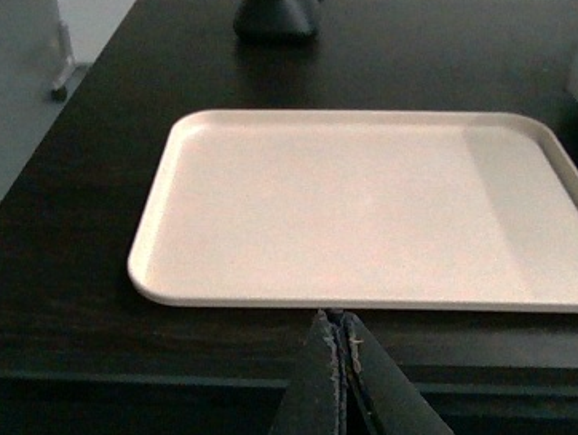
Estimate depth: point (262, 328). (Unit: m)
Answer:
0.368
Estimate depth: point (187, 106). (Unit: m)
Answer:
0.583
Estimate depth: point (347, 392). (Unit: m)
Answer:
0.084
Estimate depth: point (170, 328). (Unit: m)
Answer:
0.367
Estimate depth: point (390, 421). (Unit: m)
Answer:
0.078
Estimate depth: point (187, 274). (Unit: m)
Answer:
0.399
